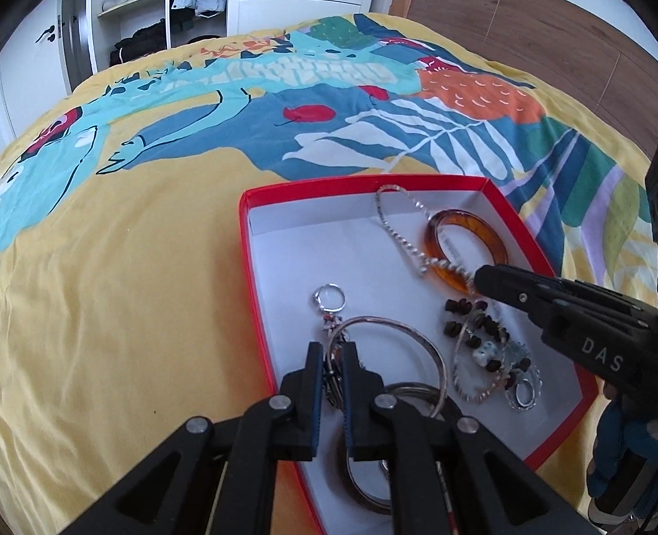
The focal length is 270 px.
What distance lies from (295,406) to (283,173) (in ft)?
0.592

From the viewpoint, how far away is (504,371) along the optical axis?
13.9 cm

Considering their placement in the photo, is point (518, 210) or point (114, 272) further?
point (518, 210)

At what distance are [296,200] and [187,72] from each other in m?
0.506

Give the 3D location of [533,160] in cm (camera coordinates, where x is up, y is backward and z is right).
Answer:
(15.7, -28.0, 29.1)

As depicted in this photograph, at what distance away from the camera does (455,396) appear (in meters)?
0.134

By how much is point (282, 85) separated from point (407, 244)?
321 millimetres

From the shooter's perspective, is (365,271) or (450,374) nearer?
(450,374)

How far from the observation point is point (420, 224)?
0.648 ft

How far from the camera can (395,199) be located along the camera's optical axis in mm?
191

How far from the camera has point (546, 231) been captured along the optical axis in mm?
206

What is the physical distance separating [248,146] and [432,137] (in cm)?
21.4

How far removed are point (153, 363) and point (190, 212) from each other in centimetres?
11.1

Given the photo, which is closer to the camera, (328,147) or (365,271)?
(365,271)

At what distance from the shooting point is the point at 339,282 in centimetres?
16.7

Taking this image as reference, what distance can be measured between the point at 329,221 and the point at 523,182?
0.864 ft

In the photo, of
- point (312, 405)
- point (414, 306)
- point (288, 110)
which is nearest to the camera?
point (312, 405)

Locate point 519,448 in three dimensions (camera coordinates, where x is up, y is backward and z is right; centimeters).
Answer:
(-11.8, -11.4, 12.7)

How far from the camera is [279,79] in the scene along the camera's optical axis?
0.351 m

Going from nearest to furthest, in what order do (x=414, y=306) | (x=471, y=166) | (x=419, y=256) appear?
(x=414, y=306) < (x=419, y=256) < (x=471, y=166)

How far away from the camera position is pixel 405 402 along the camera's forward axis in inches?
2.92

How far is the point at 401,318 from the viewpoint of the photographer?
0.519 feet

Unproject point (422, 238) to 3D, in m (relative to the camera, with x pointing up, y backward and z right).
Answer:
(0.022, -0.191, 0.069)
